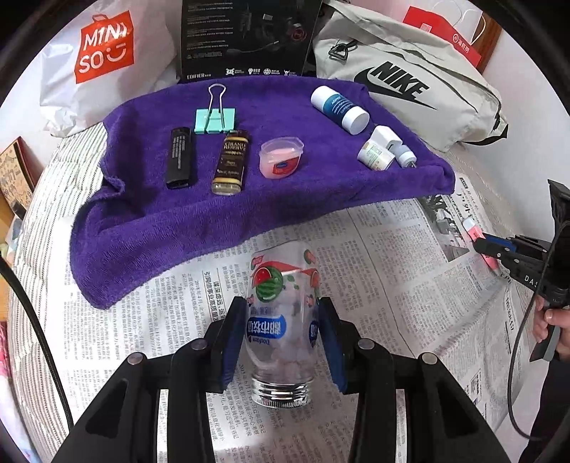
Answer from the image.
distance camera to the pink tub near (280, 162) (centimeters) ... 16
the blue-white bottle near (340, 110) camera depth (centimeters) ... 22
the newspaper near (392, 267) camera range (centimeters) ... 16
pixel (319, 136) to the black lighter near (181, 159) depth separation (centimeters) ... 6
